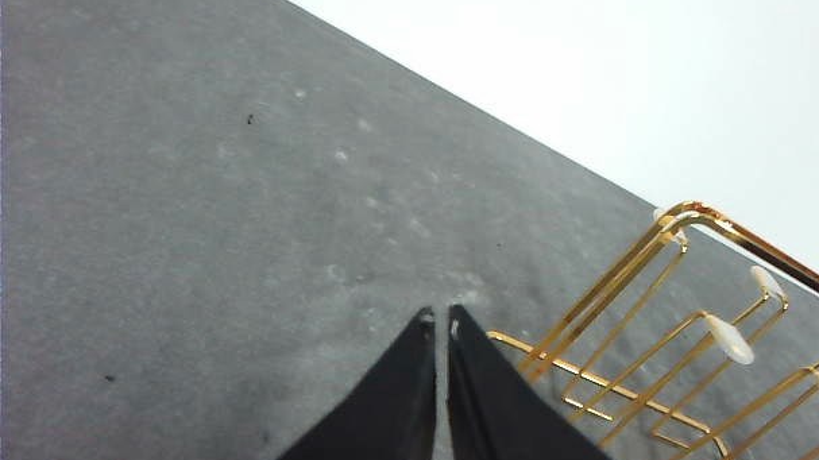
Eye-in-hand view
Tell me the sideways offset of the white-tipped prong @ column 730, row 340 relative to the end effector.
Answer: Right by 13.2 centimeters
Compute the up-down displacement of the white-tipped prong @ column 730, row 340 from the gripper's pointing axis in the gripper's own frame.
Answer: Down by 9.9 centimeters
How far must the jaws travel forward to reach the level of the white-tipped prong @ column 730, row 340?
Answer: About 13.5 centimeters
